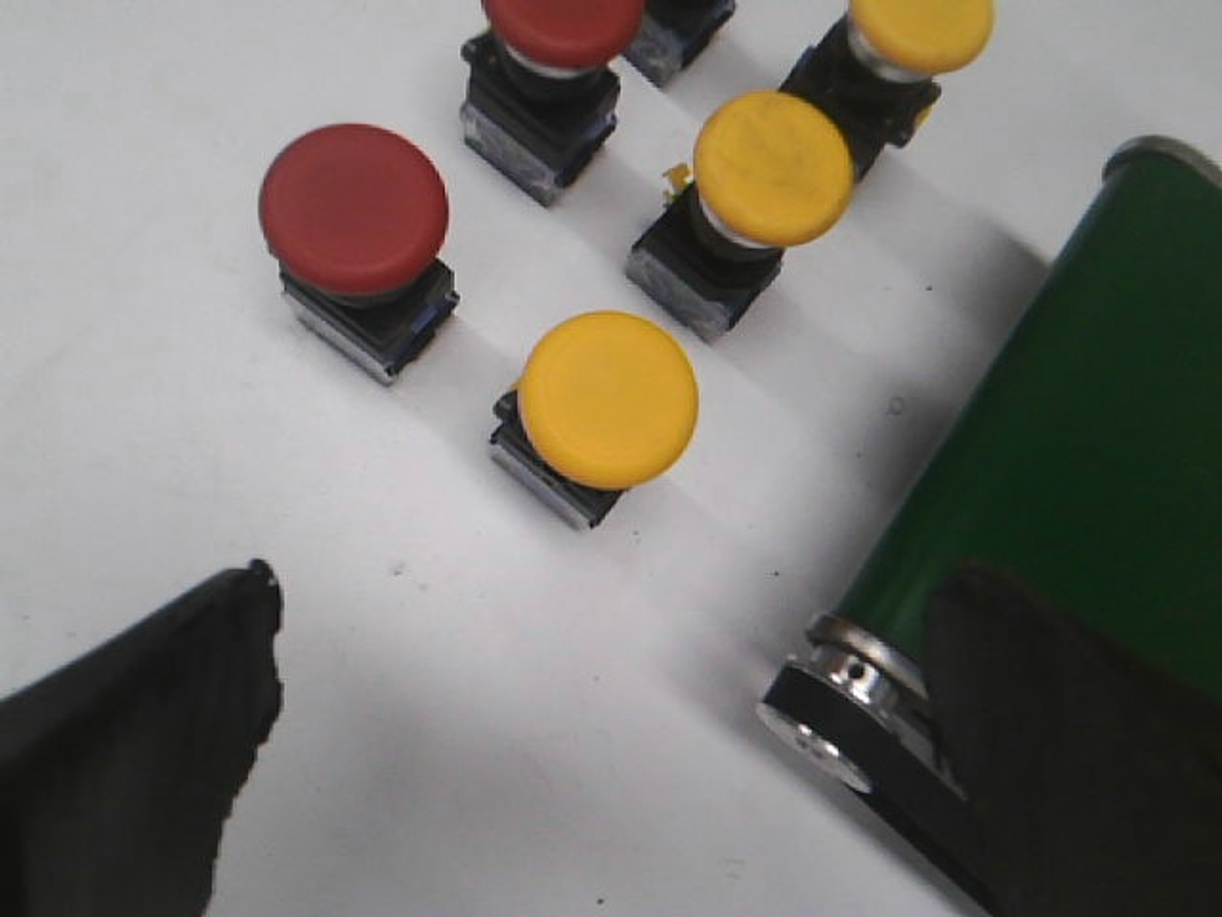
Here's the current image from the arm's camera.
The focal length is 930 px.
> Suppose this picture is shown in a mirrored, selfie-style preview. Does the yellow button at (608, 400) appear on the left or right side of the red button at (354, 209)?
Left.
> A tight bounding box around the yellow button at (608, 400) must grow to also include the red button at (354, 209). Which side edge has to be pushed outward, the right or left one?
Left.
